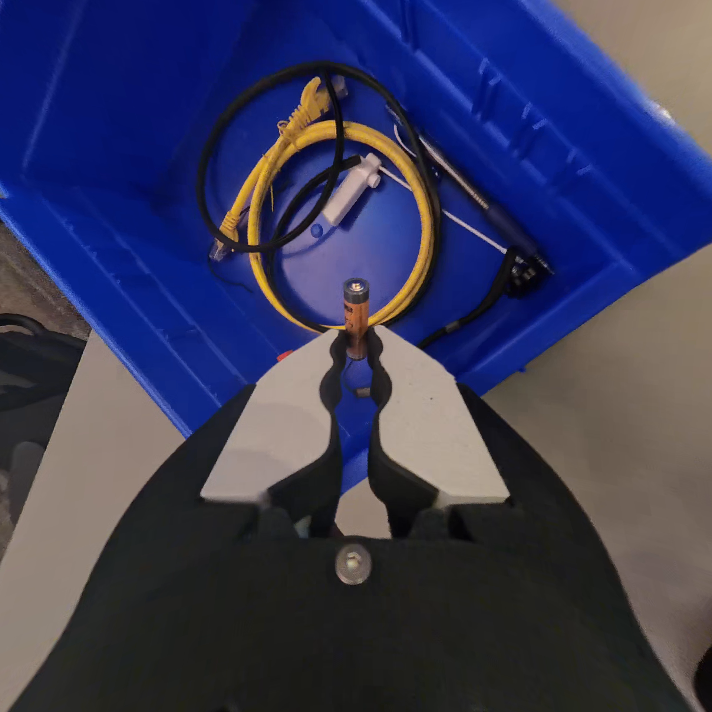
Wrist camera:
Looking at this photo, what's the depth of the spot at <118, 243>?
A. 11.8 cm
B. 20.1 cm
B
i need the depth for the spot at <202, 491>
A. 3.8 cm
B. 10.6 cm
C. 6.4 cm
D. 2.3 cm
C
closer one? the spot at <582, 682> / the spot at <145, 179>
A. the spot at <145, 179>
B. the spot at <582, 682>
B
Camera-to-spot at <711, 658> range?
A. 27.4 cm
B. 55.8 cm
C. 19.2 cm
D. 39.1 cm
C
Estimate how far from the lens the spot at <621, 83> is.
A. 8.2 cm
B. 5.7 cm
A
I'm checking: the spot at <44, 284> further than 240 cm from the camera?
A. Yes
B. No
B
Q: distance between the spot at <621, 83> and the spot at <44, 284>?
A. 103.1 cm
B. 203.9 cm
B
